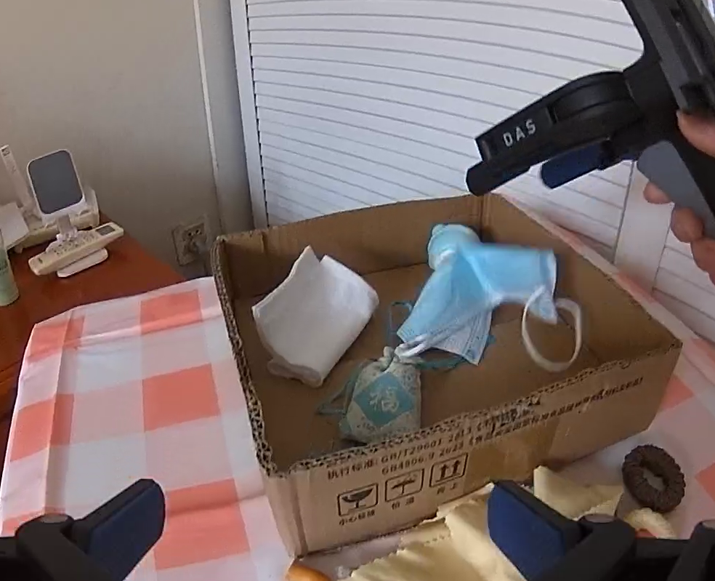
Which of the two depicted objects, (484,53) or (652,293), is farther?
(484,53)

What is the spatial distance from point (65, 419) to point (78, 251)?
1.202 ft

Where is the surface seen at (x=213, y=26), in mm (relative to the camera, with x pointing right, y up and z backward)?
(-261, 508, -916)

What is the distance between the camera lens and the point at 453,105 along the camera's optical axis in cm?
66.9

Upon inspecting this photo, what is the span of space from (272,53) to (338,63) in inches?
6.86

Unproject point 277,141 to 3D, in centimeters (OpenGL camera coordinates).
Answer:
(-14.7, 28.2, -98.5)

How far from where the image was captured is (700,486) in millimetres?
286

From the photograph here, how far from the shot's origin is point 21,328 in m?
0.547

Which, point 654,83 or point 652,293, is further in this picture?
point 652,293

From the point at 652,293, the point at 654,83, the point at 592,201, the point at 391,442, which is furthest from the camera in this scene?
the point at 592,201

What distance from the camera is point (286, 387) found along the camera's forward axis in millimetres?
353

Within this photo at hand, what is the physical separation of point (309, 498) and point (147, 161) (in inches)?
34.94

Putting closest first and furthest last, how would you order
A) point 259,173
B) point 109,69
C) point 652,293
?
point 652,293 → point 109,69 → point 259,173

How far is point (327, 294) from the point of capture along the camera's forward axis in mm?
397

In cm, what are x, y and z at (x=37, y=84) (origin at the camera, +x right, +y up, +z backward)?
(-52.5, 36.5, -74.8)

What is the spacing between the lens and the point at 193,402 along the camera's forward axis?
36.9cm

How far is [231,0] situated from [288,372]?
2.739ft

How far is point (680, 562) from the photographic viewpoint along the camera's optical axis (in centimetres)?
6.9

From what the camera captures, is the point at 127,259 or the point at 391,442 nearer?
the point at 391,442

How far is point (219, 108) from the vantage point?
1.003 meters

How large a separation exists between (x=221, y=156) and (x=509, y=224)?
745 mm

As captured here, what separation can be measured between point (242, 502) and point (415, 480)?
0.360 feet

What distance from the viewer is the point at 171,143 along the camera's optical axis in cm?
98.1
